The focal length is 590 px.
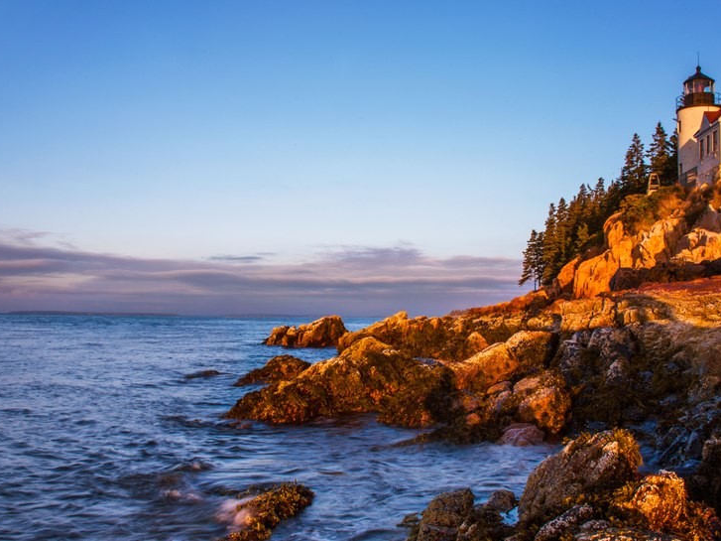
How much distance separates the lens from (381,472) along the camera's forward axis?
11930 mm

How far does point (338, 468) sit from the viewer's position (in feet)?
40.5

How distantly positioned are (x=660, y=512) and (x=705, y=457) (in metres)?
2.16

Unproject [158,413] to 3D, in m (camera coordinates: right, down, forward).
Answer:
(-6.45, 4.56, 19.10)

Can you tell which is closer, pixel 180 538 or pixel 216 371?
pixel 180 538

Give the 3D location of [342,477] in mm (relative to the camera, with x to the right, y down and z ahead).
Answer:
(-345, 4058, 11606)

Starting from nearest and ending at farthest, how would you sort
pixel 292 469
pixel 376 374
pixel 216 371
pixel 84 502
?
1. pixel 84 502
2. pixel 292 469
3. pixel 376 374
4. pixel 216 371

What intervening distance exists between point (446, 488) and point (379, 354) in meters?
10.1

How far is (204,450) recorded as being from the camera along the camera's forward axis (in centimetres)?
1421

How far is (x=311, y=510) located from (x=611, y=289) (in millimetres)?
26555

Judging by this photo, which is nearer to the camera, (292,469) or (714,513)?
(714,513)

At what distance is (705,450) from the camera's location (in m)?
6.86

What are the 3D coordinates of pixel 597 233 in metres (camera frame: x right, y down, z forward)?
(22.91, -3.54, 56.64)

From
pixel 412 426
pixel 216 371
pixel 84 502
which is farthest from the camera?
pixel 216 371

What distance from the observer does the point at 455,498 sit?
7762mm

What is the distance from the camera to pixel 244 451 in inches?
555

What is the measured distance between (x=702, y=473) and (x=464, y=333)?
2352 cm

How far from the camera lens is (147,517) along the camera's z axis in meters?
9.69

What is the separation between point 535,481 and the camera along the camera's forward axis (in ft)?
23.2

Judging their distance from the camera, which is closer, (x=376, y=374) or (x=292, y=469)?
(x=292, y=469)

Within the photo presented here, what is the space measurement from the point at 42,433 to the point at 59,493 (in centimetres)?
575

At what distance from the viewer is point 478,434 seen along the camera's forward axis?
13900 millimetres

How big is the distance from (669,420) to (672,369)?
2.63 m
